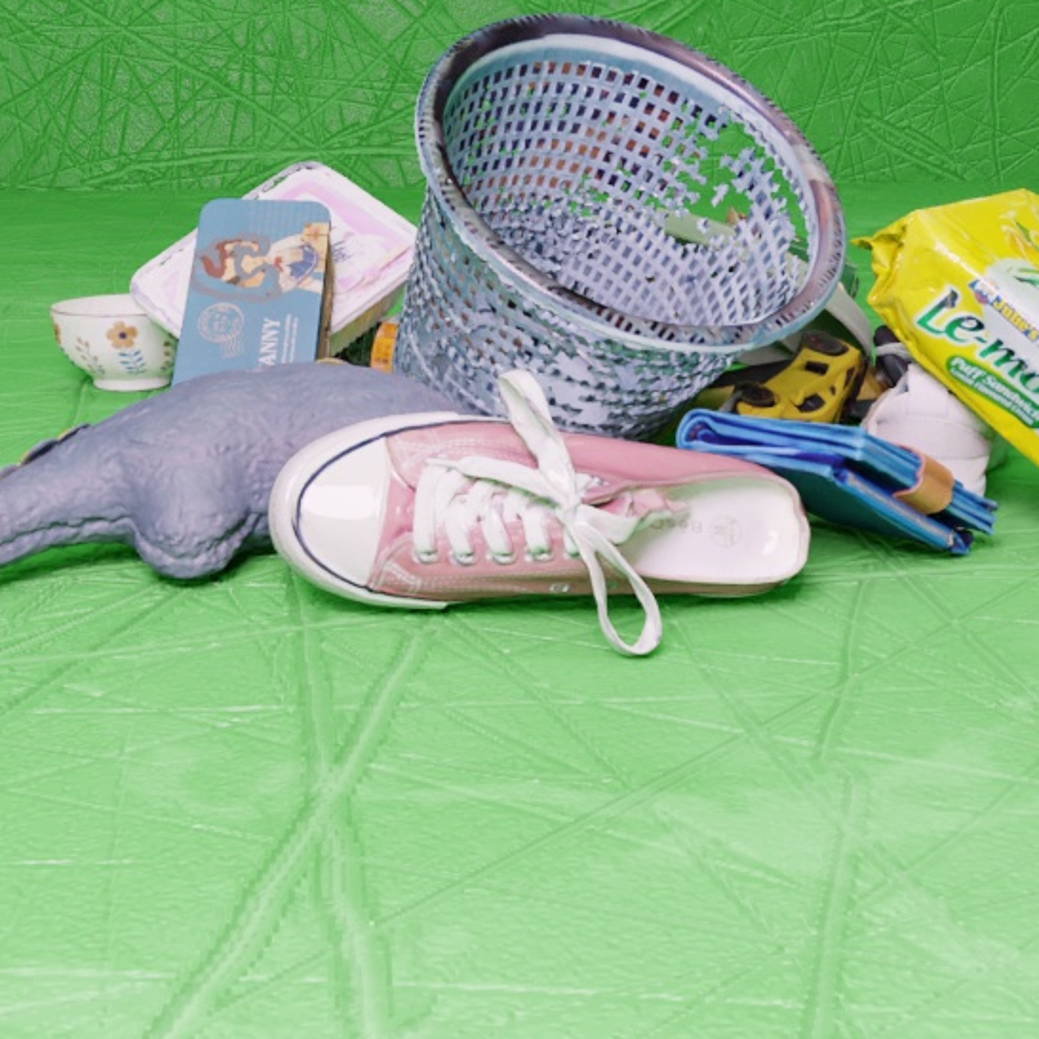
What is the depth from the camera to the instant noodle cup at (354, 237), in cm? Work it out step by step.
Edges: (136, 271), (409, 271)
Actual size parallel to the image plane ~ 18.6 cm
Size in pixels = 409 - 136 = 273 px
Focal length ~ 1750 px
Depth = focal length * actual size / size in pixels = 1750 * 18.6 / 273 = 119.2 cm
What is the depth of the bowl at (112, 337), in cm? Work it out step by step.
Edges: (56, 341), (175, 341)
Actual size parallel to the image plane ~ 8.7 cm
Size in pixels = 175 - 56 = 119 px
Depth = focal length * actual size / size in pixels = 1750 * 8.7 / 119 = 127.9 cm
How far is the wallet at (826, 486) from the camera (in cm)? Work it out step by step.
Edges: (693, 409), (990, 534)
Actual size parallel to the image plane ~ 15.5 cm
Size in pixels = sqrt((990 - 693)**2 + (534 - 409)**2) = 322 px
Depth = focal length * actual size / size in pixels = 1750 * 15.5 / 322 = 84.2 cm
